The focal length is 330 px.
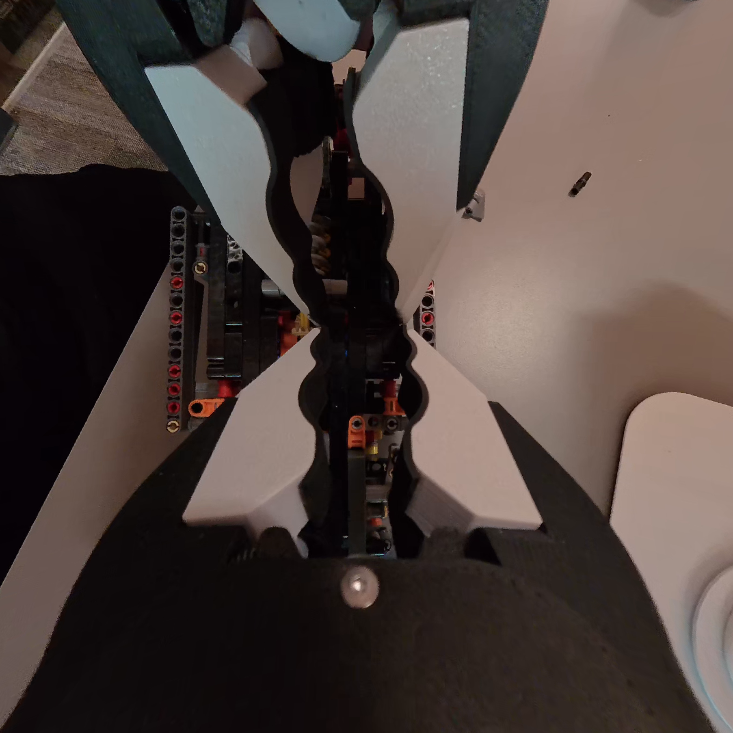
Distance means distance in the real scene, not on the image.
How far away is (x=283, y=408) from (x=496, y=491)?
0.181ft

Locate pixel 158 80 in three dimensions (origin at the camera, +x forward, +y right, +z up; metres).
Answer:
(0.073, -0.048, 0.066)

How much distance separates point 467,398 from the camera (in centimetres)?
9.3

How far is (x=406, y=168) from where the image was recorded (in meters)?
0.083

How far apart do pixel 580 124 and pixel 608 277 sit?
0.376ft

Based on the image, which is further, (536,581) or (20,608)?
(20,608)

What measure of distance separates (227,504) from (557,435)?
18.5cm

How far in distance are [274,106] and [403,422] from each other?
0.405 feet

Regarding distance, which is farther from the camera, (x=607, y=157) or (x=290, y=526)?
(x=607, y=157)

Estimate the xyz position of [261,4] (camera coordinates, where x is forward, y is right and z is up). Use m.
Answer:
(0.076, -0.025, 0.086)

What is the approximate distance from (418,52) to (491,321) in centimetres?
15.8

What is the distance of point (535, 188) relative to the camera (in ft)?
0.718

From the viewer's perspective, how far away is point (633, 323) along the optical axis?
199 millimetres

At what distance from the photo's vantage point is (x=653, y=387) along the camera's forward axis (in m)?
0.192

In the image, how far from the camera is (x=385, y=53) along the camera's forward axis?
65 mm

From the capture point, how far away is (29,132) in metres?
1.183

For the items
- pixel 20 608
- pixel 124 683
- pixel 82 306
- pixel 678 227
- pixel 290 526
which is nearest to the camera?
pixel 124 683

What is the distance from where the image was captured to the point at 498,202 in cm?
21.8

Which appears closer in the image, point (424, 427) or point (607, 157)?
point (424, 427)

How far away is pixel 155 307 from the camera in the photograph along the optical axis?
8.36 inches

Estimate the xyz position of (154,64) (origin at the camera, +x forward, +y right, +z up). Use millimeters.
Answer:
(72, -48, 68)

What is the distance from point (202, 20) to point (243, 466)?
0.092m

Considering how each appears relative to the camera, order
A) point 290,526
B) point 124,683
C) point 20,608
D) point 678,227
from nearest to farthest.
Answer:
1. point 124,683
2. point 290,526
3. point 20,608
4. point 678,227
